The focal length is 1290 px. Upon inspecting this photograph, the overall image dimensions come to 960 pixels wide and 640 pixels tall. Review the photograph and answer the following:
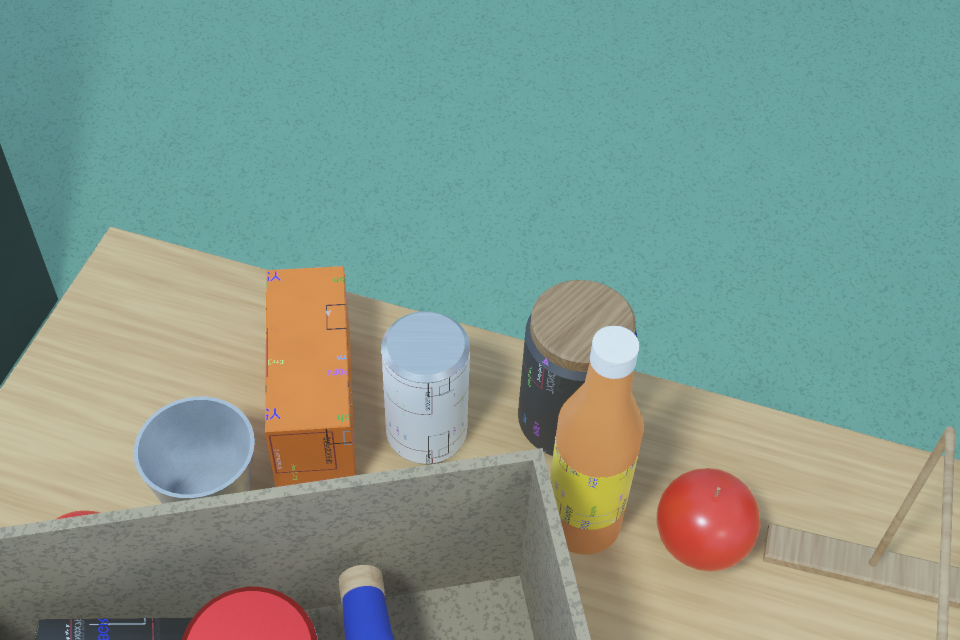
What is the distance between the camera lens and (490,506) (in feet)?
2.89

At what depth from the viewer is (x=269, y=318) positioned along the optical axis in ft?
3.31

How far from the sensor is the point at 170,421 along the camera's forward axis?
97.5 cm

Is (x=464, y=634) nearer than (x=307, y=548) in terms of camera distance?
No

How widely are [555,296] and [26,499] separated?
0.44 metres

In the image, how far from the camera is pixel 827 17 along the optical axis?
266.0 centimetres

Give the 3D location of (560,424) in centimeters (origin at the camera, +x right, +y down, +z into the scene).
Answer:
(5.6, 7.3, 89.4)

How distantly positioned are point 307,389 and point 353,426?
93 millimetres

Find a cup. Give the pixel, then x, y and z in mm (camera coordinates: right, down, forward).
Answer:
(195, 450), at (-222, 102, 1007)

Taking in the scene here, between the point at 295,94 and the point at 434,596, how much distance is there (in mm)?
1675

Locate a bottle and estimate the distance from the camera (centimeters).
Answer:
(598, 445), 87.4 centimeters

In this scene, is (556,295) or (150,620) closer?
(150,620)

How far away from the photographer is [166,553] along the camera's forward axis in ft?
2.79

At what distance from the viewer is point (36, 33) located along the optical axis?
256.3 centimetres

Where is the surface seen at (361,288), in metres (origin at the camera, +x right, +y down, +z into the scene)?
(-0.201, -0.054, 2.189)

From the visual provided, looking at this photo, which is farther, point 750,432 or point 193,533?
point 750,432

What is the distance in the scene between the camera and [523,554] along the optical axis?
0.94 meters

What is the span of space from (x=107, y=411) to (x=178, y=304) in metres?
0.12

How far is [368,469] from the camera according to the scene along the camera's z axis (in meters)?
1.03
